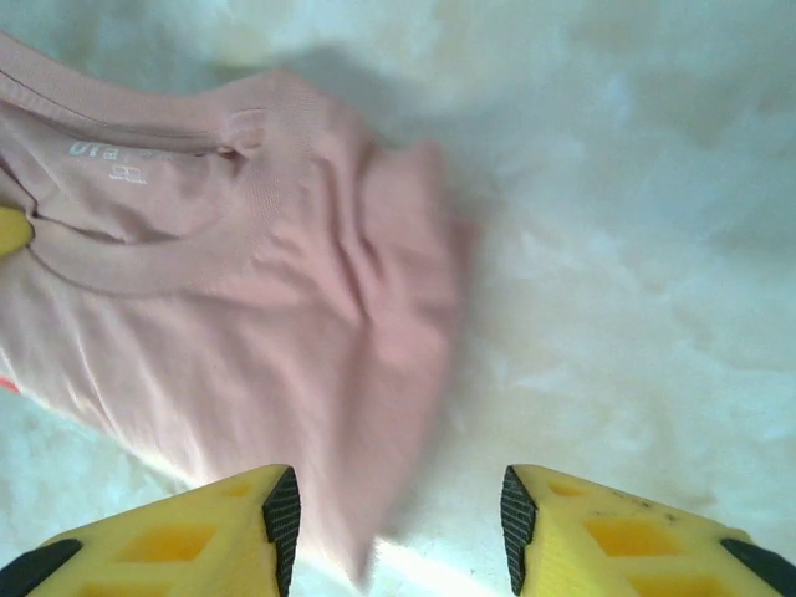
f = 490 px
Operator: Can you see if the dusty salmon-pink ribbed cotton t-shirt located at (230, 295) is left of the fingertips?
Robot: yes
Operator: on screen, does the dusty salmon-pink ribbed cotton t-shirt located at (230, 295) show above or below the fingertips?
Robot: above
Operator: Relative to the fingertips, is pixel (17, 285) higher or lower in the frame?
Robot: higher
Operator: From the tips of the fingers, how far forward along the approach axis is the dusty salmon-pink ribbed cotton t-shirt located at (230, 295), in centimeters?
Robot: 11.7
